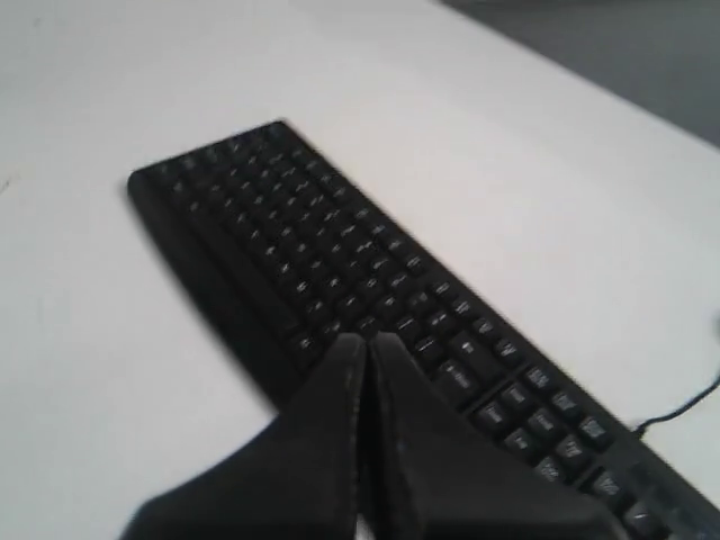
Which of the spot at (180, 129) or the spot at (432, 470) is the shorter distance from the camera? The spot at (432, 470) is closest.
Depth of the spot at (393, 244) from the viewer, in cm? Approximately 37.9 cm.
Estimate how far the spot at (487, 230) lies from the spot at (266, 358) in the physical scene. Measure in cm. About 20.6 cm, straight-line.
Find the distance between the spot at (429, 185) and the camera. Measure in cm. It's 46.5 cm away.
distance from camera to the spot at (649, 159), in cm? Maybe 52.3 cm.
I'm wondering how far the spot at (393, 244) is from the spot at (429, 185). Measure in cm. 10.6 cm or so.
what depth is the spot at (487, 230) at
Measure in cm. Depth: 43.3 cm.
Please tell me the depth of the spot at (266, 358) as seen from the camera. Measure in cm. Around 32.0 cm.
